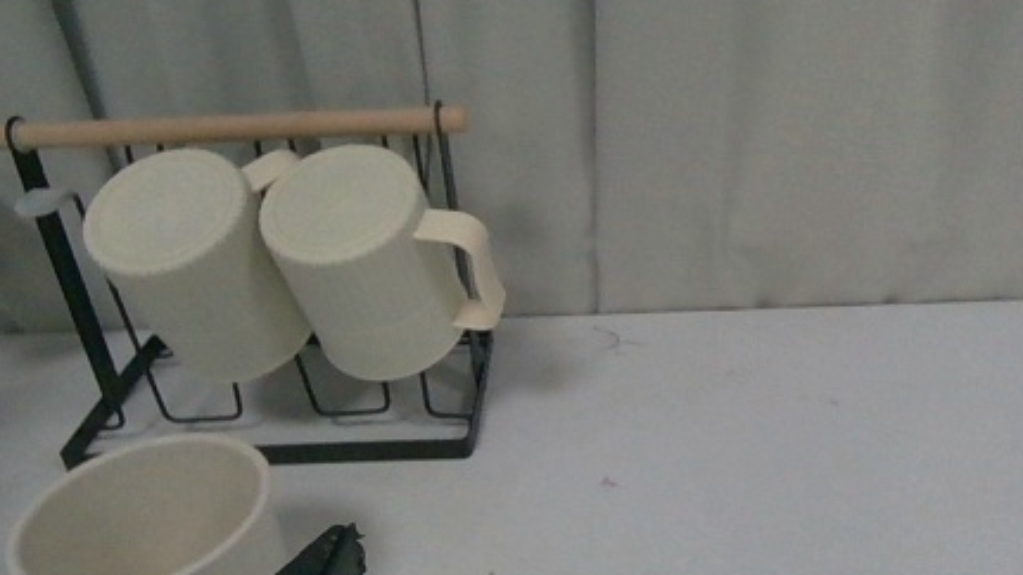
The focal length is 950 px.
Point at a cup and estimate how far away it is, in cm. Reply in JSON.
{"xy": [359, 245], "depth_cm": 41.9}
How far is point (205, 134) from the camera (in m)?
0.476
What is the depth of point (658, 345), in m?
0.613
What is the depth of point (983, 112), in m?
0.556
